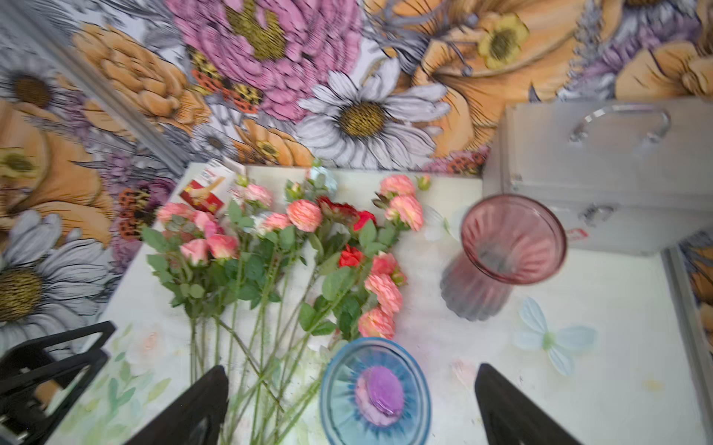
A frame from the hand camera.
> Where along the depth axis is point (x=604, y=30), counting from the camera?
12.5 in
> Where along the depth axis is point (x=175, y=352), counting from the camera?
20.3 in
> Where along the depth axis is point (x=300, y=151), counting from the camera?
25.9 in
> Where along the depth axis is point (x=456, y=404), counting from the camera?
15.1 in
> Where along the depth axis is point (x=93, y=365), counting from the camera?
9.5 in
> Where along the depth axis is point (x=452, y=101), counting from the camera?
17.6 in
